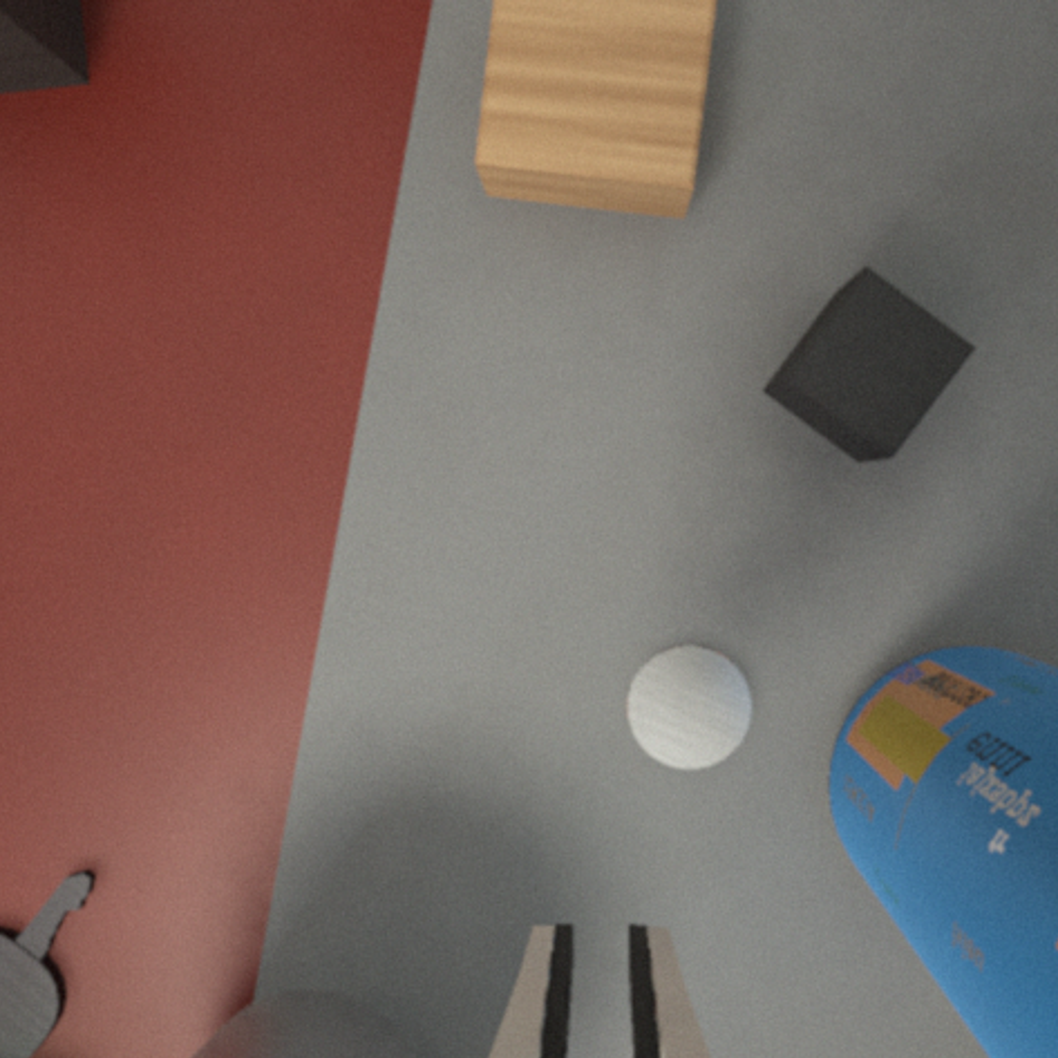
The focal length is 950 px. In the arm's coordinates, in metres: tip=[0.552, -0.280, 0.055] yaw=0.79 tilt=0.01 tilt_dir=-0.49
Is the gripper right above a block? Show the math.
Block: pixel (596, 101)
Going straight down, the gripper lands at: (600, 797)
Offset right in the image ~ 0.000 m
Offset up in the image ~ 0.127 m
Image right, in the arm's axes = (cos(yaw), sin(yaw)) = (cos(0.79), sin(0.79)) = (0.704, 0.710)
Image up, in the arm's axes = (-sin(yaw), cos(yaw)) = (-0.710, 0.704)
Move = offset right * image right + offset up * image up = 0.000 * (0.704, 0.710) + 0.127 * (-0.710, 0.704) = (-0.090, 0.089) m
Goal = tip + move = (0.552, -0.280) + (-0.090, 0.089) = (0.462, -0.191) m
Length of the move = sqrt((-0.090)**2 + 0.089**2) = 0.127 m
Lined up (within 0.02 m)? 0.127 >= 0.02, so no
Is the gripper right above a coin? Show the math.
Coin: pixel (690, 707)
Going straight down, the gripper lands at: (600, 797)
Offset right in the image ~ 0.018 m
Offset up in the image ~ 0.018 m
Image right, in the arm's axes = (cos(yaw), sin(yaw)) = (cos(0.79), sin(0.79)) = (0.704, 0.710)
Image up, in the arm's axes = (-sin(yaw), cos(yaw)) = (-0.710, 0.704)
Move = offset right * image right + offset up * image up = 0.018 * (0.704, 0.710) + 0.018 * (-0.710, 0.704) = (0.000, 0.025) m
Goal = tip + move = (0.552, -0.280) + (0.000, 0.025) = (0.552, -0.255) m
Length of the move = sqrt(0.000**2 + 0.025**2) = 0.025 m
Lined up (within 0.02 m)? 0.025 >= 0.02, so no
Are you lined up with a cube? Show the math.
Cube: pixel (868, 367)
Going straight down, the gripper lands at: (600, 797)
Offset right in the image ~ 0.046 m
Offset up in the image ~ 0.080 m
Image right, in the arm's axes = (cos(yaw), sin(yaw)) = (cos(0.79), sin(0.79)) = (0.704, 0.710)
Image up, in the arm's axes = (-sin(yaw), cos(yaw)) = (-0.710, 0.704)
Move = offset right * image right + offset up * image up = 0.046 * (0.704, 0.710) + 0.080 * (-0.710, 0.704) = (-0.024, 0.089) m
Goal = tip + move = (0.552, -0.280) + (-0.024, 0.089) = (0.528, -0.191) m
Length of the move = sqrt((-0.024)**2 + 0.089**2) = 0.092 m
Lined up (within 0.02 m)? 0.092 >= 0.02, so no
